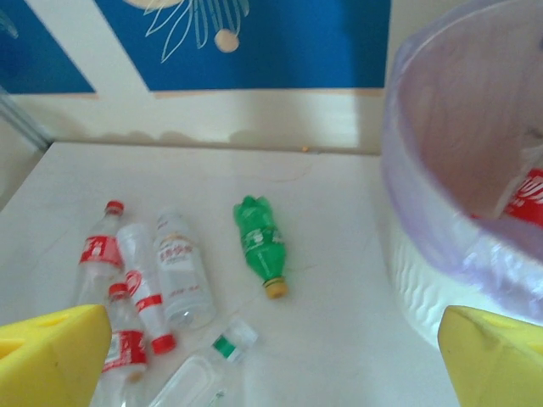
From the camera, how far is the red-labelled bottle at column 530, row 197?
about 286 mm
Give the lateral move that would center the gripper on the red-labelled bottle at column 530, row 197.
223 mm to the right
